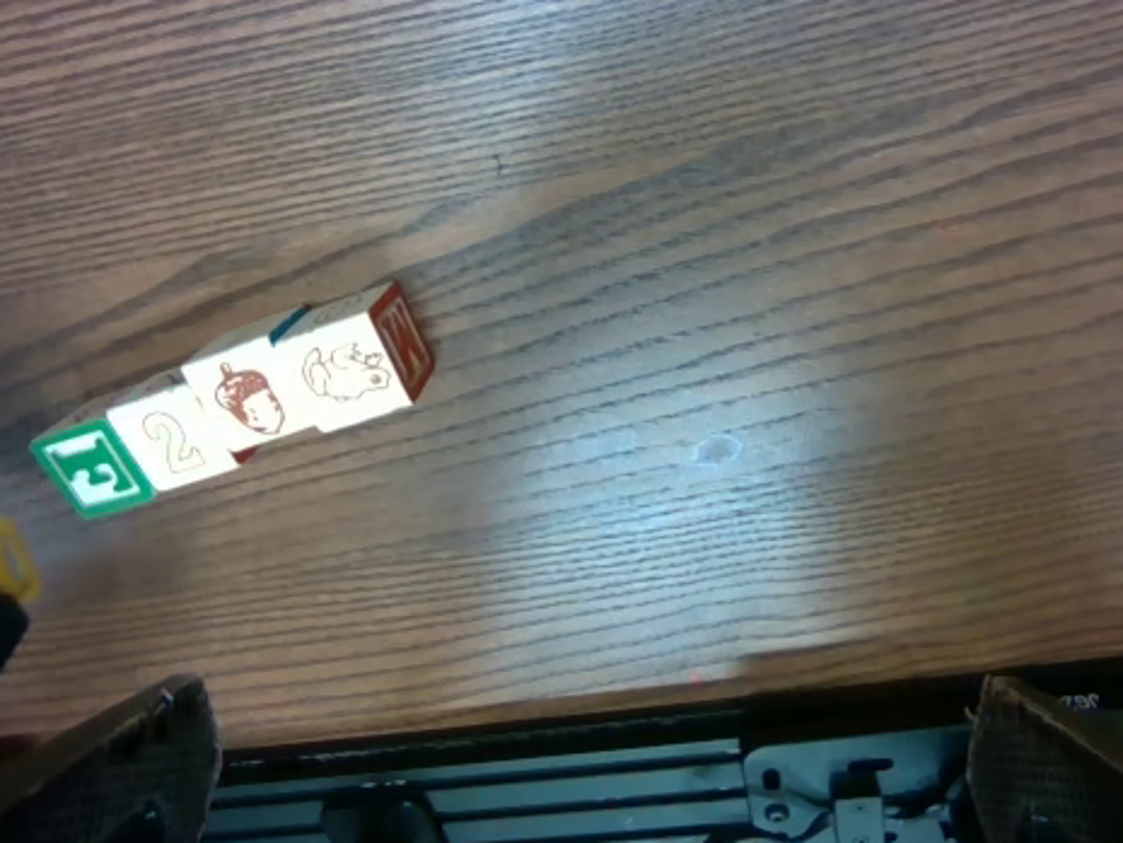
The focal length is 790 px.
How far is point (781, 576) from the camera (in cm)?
27.8
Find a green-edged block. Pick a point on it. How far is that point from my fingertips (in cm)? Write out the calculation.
Where the fingertips would meet: at (588, 719), depth: about 9.5 cm
Green-edged block: at (83, 457), depth: about 23.8 cm
Forward = object depth - fingertip depth = 23.8 - 9.5 = 14.3 cm
Right of the fingertips: about -15.5 cm
Down from the fingertips: about -2.7 cm
Straight-line distance = sqrt(forward^2 + right^2 + down^2) = sqrt(14.3^2 + (-15.5)^2 + (-2.7)^2) = 21.3 cm
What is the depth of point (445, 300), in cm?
23.9
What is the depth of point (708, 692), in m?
0.29
